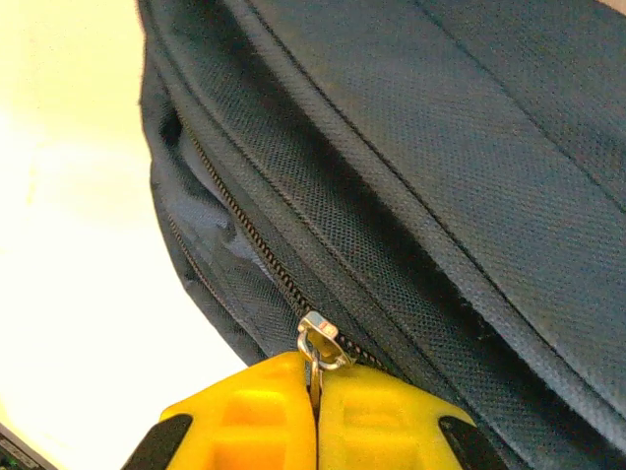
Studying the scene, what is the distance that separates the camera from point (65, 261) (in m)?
0.295

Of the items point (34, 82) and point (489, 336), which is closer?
point (489, 336)

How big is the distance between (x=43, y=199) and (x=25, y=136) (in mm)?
57

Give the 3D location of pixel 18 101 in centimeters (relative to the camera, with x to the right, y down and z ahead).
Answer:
(-24.4, -11.0, 31.3)

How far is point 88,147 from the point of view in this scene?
0.934 ft

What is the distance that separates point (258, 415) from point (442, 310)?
0.138 ft

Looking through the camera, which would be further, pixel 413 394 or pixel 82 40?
pixel 82 40

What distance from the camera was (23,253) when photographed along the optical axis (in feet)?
1.026

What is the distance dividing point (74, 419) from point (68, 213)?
15.9 centimetres

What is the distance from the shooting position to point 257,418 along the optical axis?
69 millimetres

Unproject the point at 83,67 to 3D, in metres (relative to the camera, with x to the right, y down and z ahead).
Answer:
(-0.173, -0.126, 0.286)

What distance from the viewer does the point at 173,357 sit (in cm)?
25.9

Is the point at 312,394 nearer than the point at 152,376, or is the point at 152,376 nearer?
the point at 312,394

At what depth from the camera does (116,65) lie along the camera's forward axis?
274 mm

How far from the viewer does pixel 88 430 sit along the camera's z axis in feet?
0.949

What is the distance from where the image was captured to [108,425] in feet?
0.924

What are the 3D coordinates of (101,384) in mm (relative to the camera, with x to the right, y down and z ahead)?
(-157, 111, 283)

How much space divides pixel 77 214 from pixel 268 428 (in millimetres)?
290

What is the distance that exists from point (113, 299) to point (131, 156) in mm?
104

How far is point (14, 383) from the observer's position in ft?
1.048

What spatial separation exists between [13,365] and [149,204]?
0.652 ft
